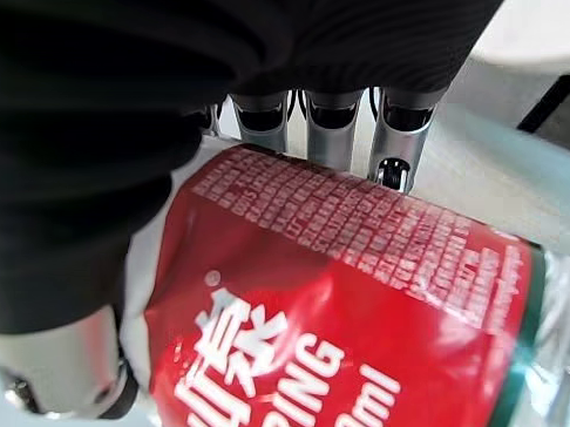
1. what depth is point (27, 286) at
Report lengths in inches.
2.5 inches
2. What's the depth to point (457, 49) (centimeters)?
7.3 centimeters
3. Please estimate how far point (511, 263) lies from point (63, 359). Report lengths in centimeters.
9.9 centimeters
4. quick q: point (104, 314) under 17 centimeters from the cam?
Yes
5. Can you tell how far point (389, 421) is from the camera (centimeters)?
6.4 centimeters
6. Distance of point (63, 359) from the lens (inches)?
3.1 inches
